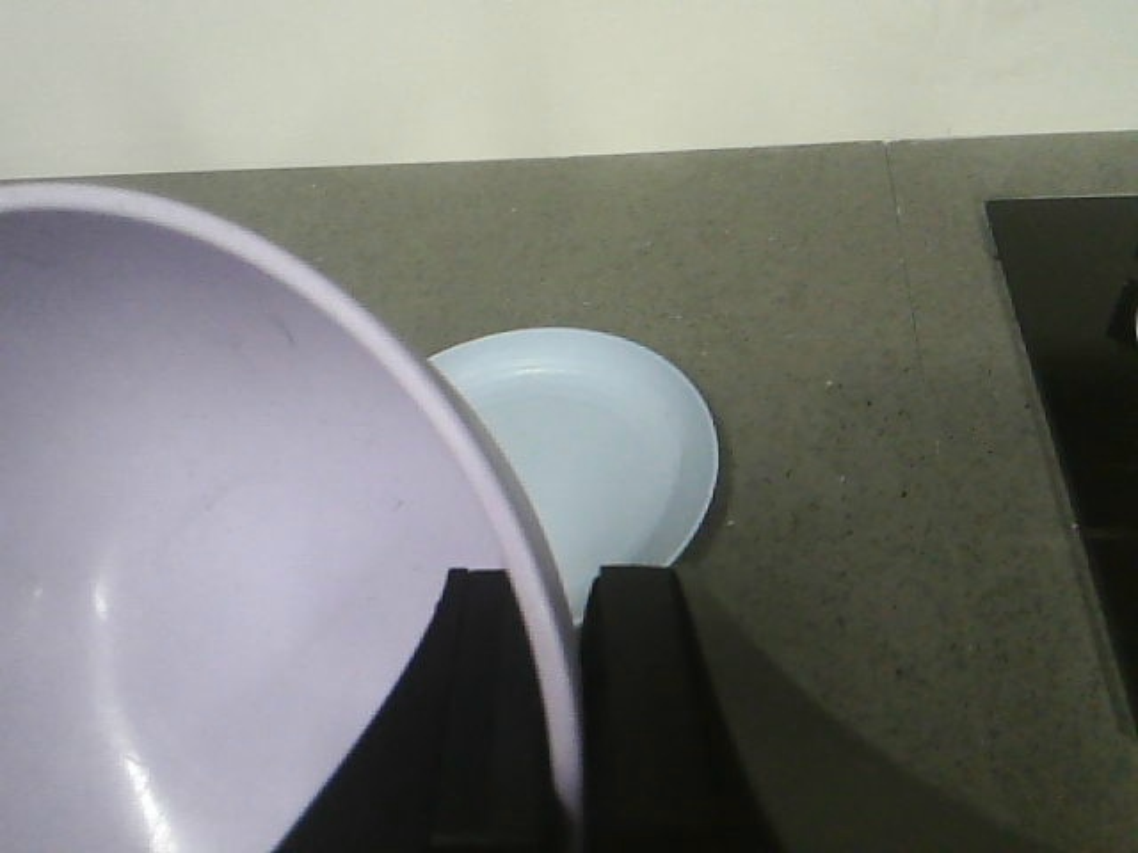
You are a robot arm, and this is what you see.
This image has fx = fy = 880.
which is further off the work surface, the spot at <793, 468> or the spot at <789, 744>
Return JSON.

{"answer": "spot at <789, 744>"}

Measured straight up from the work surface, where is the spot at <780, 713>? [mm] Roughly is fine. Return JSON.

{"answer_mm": 296}

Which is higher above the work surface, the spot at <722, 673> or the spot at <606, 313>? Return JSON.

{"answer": "spot at <722, 673>"}

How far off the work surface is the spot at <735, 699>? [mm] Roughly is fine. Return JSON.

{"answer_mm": 296}

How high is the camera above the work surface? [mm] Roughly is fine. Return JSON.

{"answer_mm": 377}

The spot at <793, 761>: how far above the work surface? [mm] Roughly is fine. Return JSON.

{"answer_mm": 302}

